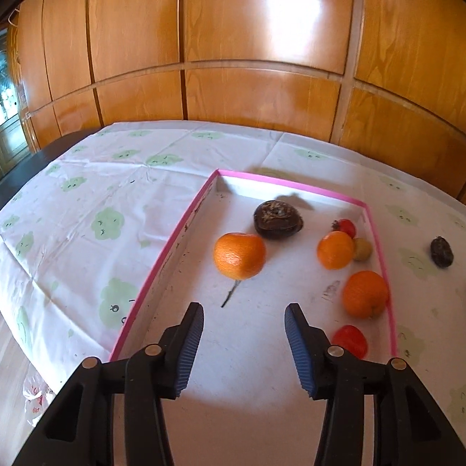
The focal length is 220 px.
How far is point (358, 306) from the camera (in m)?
0.149
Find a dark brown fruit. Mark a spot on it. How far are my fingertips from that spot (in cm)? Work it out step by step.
Where the fingertips would meet: pixel (242, 307), depth: about 13.1 cm
Dark brown fruit: pixel (275, 219), depth: about 20.3 cm
Forward = object depth - fingertip depth = 20.3 - 13.1 = 7.2 cm
Right of the fingertips: about 3.1 cm
Down from the fingertips: about -6.3 cm
Total distance = sqrt(forward^2 + right^2 + down^2) = sqrt(7.2^2 + 3.1^2 + (-6.3)^2) = 10.1 cm
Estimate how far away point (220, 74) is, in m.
0.385
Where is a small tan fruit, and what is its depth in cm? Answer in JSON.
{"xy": [363, 248], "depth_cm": 19.4}
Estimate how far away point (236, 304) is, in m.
0.170
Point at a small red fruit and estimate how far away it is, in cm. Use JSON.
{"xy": [347, 337], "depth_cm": 13.5}
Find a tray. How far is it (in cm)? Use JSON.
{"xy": [243, 408], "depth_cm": 11.9}
